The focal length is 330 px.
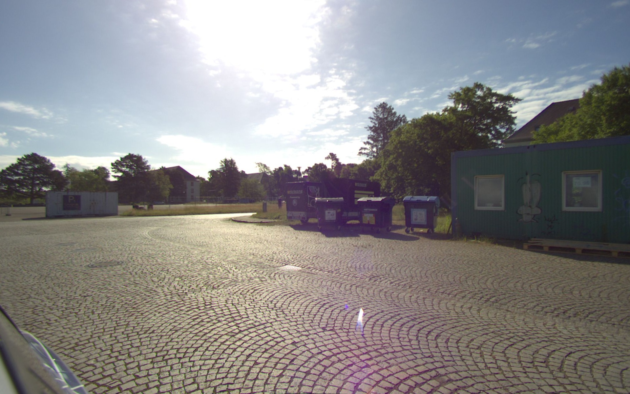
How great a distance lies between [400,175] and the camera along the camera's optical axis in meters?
33.0

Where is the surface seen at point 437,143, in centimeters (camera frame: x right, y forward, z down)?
(1203, 3090, -480)

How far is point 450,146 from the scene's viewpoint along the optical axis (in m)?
32.8

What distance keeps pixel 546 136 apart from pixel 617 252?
4811 centimetres

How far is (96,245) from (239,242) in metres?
4.92

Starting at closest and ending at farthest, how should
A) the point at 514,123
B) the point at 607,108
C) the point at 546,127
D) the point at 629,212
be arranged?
the point at 629,212, the point at 607,108, the point at 514,123, the point at 546,127

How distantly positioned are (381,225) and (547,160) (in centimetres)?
582

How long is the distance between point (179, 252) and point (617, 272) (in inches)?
410

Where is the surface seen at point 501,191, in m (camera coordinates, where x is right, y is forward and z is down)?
(6.42, 10.95, -0.14)

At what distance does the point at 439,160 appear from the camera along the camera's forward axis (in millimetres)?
30227

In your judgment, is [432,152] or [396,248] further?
[432,152]

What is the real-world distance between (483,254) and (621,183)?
14.5ft

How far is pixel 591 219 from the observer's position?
30.8 ft

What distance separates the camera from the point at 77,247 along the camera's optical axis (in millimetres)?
11077

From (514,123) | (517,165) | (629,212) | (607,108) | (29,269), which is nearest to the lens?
(29,269)

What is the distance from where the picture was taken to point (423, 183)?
1226 inches

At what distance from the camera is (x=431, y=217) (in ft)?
41.0

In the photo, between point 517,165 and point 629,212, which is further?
point 517,165

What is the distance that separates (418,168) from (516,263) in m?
29.8

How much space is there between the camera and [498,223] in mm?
10914

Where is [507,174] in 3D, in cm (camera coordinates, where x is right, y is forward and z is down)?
(647, 1074, -68)

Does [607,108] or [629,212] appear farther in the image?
[607,108]

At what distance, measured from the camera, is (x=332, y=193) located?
16.8 m
